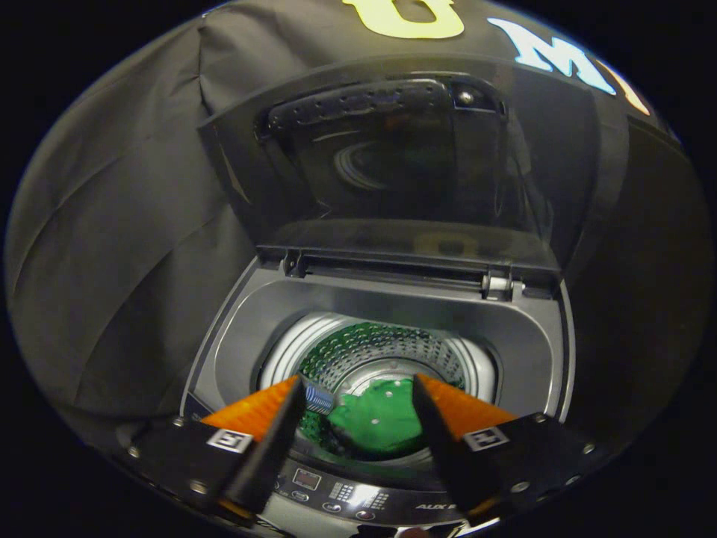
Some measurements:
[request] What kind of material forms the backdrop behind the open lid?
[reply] Dark, creased fabric
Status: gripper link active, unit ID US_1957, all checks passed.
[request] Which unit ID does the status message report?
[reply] The unit ID reported is US_1957.
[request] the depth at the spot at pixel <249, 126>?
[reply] about 18.1 cm
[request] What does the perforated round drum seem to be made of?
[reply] Shiny metal, likely stainless steel
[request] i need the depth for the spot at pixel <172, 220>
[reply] about 49.9 cm
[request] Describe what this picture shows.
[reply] A gripper with orange-tipped fingers reaches over an open top-loading washing machine that has a green item with pale spots in its drum.
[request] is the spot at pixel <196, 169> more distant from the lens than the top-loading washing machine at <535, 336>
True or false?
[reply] true
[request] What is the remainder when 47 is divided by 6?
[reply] 5
